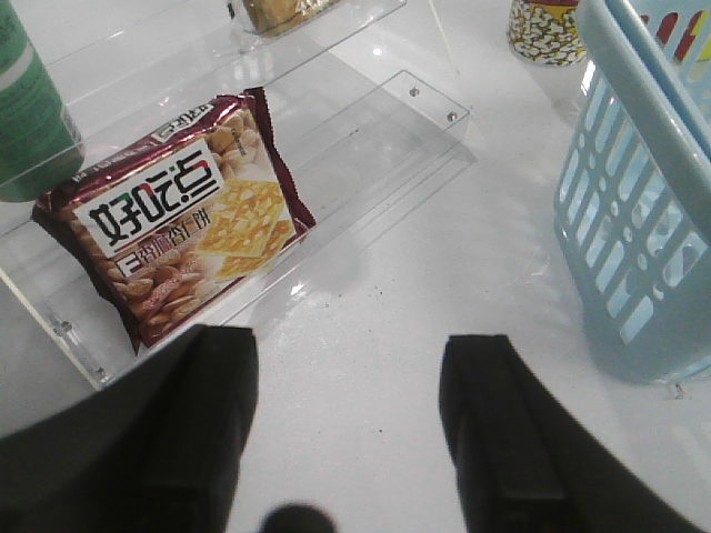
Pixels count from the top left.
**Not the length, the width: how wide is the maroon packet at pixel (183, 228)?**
13.6 centimeters

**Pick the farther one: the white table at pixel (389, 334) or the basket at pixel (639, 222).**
the white table

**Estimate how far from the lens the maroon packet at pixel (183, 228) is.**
32.7 centimeters

